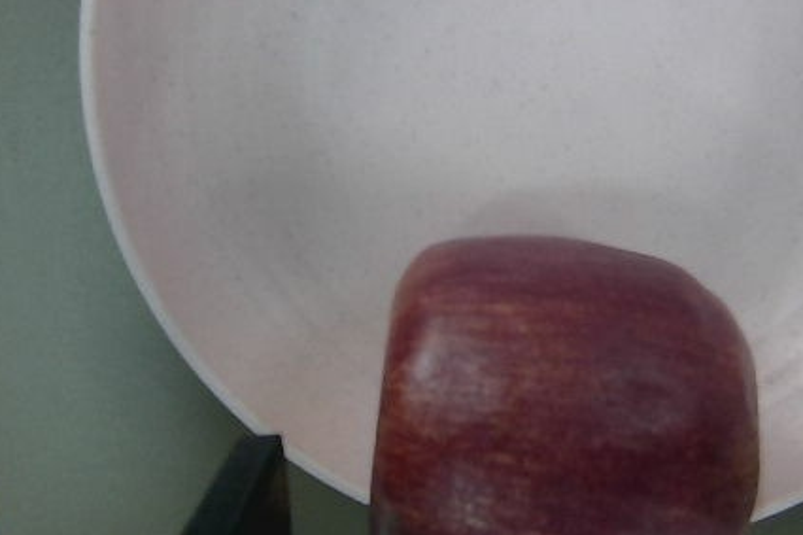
Q: When the apple is dragged toward the photo's centre, which side of it leads, left or right?
A: Left
Q: Suppose the photo fades out column by column, beginning on the left. Is the apple gone before the middle of the picture?
A: No
Q: Suppose the left side of the image were blacked out. Would the part of the plate @ (741, 40) be hidden?
A: No
Q: With 12 o'clock as straight ahead, which is closer to the direction of the plate @ (741, 40) for a viewer at the camera looking where it looks: 3 o'clock or 9 o'clock?
A: 3 o'clock
